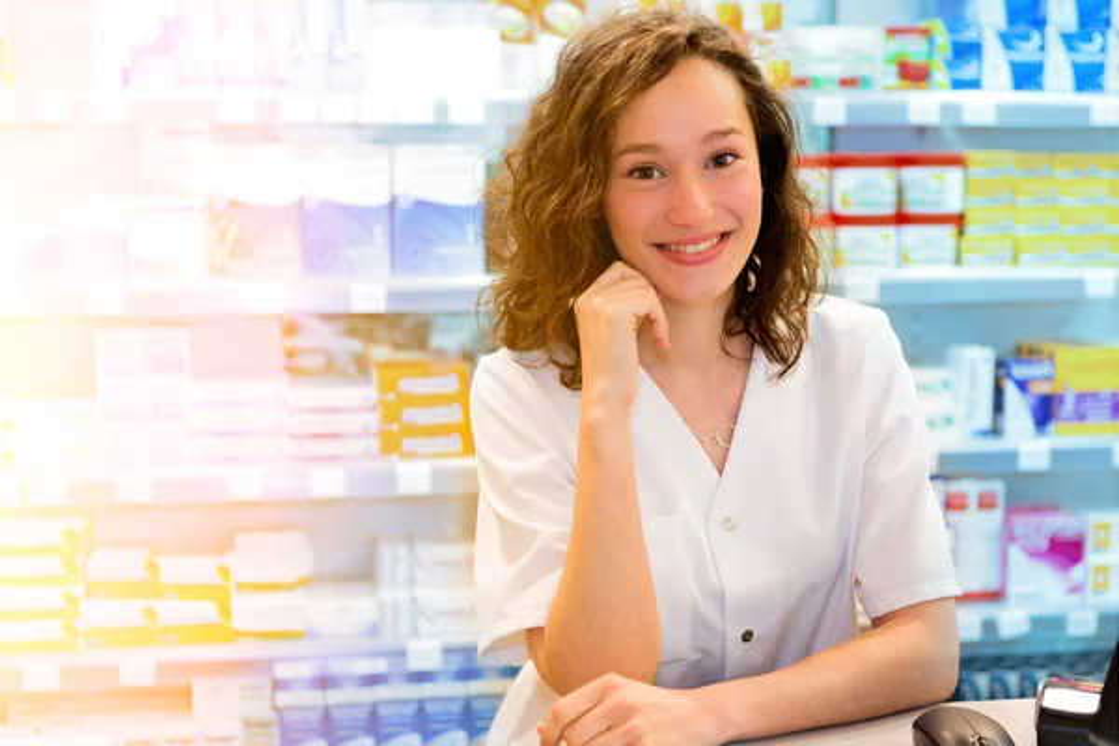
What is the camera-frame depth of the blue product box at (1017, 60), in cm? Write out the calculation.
Edges: (1015, 28), (1015, 90)
Physical span across the view ≈ 14.0 cm
Span in the image = 90 − 28 = 62 px
Focal length ≈ 1370 px
Distance from the camera = focal length × physical span ÷ span in the image = 1370 × 14.0 ÷ 62 = 309.4 cm
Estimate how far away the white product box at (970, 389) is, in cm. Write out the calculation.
Edges: (970, 344), (970, 435)
Physical span across the view ≈ 20.9 cm
Span in the image = 435 − 344 = 91 px
Distance from the camera = focal length × physical span ÷ span in the image = 1370 × 20.9 ÷ 91 = 314.6 cm
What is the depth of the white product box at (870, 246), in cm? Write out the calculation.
Edges: (834, 246), (897, 246)
Physical span across the view ≈ 14.1 cm
Span in the image = 897 − 834 = 63 px
Distance from the camera = focal length × physical span ÷ span in the image = 1370 × 14.1 ÷ 63 = 306.6 cm
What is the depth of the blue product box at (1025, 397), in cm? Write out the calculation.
Edges: (1024, 356), (1024, 438)
Physical span across the view ≈ 18.8 cm
Span in the image = 438 − 356 = 82 px
Distance from the camera = focal length × physical span ÷ span in the image = 1370 × 18.8 ÷ 82 = 314.1 cm
